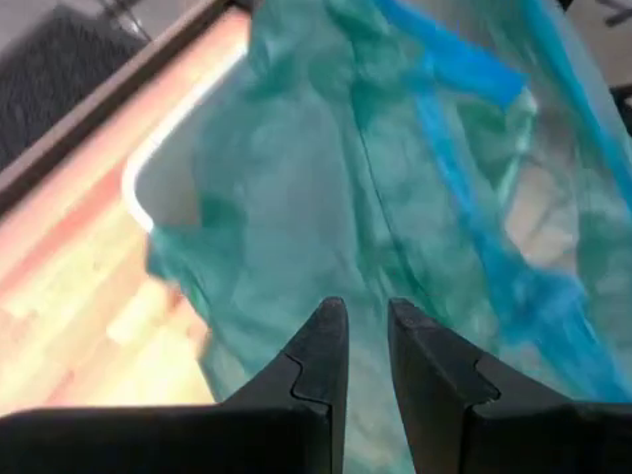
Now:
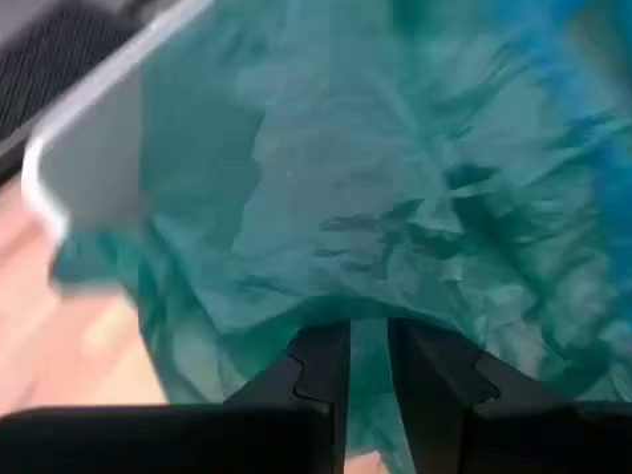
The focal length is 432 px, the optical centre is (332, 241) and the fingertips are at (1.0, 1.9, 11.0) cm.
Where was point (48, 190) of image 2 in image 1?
[141, 205]
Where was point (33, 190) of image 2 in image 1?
[133, 206]
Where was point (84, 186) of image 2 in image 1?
[161, 200]
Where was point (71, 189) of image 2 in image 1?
[153, 203]
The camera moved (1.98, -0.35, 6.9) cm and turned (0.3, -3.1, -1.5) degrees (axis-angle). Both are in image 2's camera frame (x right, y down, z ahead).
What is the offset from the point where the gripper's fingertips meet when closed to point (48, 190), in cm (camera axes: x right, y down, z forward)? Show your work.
In image 1: (141, 205)
Lens distortion: small
With the camera's turn undone = (141, 205) rotated by (-0.3, 3.1, 1.5) degrees = (169, 203)
Shift in x = 169 − 48 = 121 px
Pixels from centre = 169 − 332 = -163 px
Depth = (focal length × move right − pixels from centre × move ahead) / shift = (432 × 1.98 − (-163) × 6.9) / 121 = (855.36 − (-1124.7)) / 121 = 1980.06 / 121 = 16.4 cm
Right of the camera = (x − centre x) × depth / focal length = (48 − 332) × 16.4 / 432 = -10.8 cm
Down from the camera = (y − centre y) × depth / focal length = (190 − 241) × 16.4 / 432 = -1.9 cm
From the fingertips = (right, down, depth) − fingertips = (-10.8, -1.9, 16.4) − (1.0, 1.9, 11.0) = (-11.8, -3.8, 5.4) cm
Between the fingers? no
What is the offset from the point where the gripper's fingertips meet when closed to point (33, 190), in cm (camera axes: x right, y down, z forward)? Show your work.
In image 1: (133, 206)
Lens distortion: small
With the camera's turn undone = (133, 206) rotated by (-0.3, 3.1, 1.5) degrees = (162, 204)
Shift in x = 162 − 33 = 129 px
Pixels from centre = 162 − 332 = -170 px
Depth = (focal length × move right − pixels from centre × move ahead) / shift = (432 × 1.98 − (-170) × 6.9) / 129 = (855.36 − (-1173)) / 129 = 2028.36 / 129 = 15.7 cm
Right of the camera = (x − centre x) × depth / focal length = (33 − 332) × 15.7 / 432 = -10.9 cm
Down from the camera = (y − centre y) × depth / focal length = (190 − 241) × 15.7 / 432 = -1.9 cm
From the fingertips = (right, down, depth) − fingertips = (-10.9, -1.9, 15.7) − (1.0, 1.9, 11.0) = (-11.9, -3.8, 4.7) cm
Between the fingers? no
